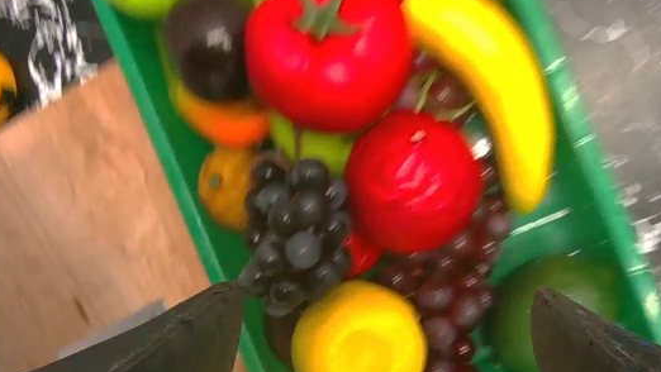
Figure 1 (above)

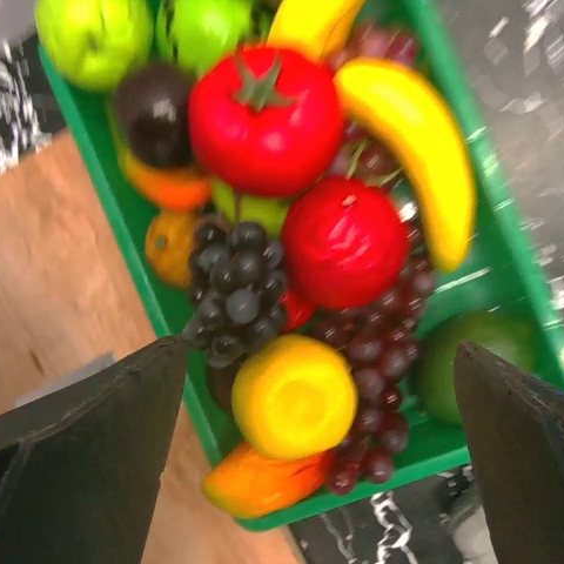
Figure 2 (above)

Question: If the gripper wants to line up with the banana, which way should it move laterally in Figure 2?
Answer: right

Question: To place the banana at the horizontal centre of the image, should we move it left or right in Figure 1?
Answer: left

